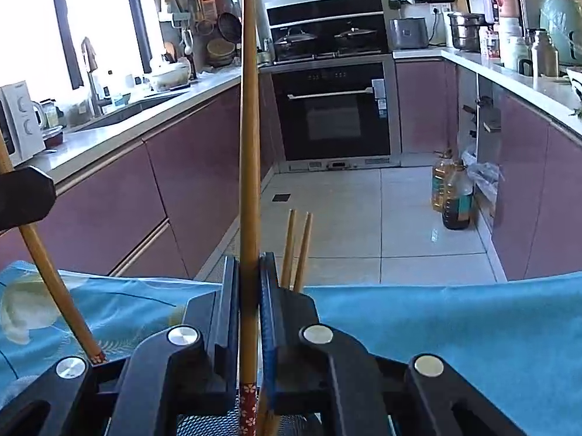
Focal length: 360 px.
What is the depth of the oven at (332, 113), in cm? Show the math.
True span ≈ 82.6 cm
Endpoints: (278, 117), (397, 109)
Span in pixels = sqrt((397 - 278)^2 + (117 - 109)^2) = 119 px
Depth = focal length * true span / span in pixels = 360 * 82.6 / 119 = 249.9 cm
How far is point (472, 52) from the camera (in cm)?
161.3
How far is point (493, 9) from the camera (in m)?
1.346
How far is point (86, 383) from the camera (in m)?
0.062
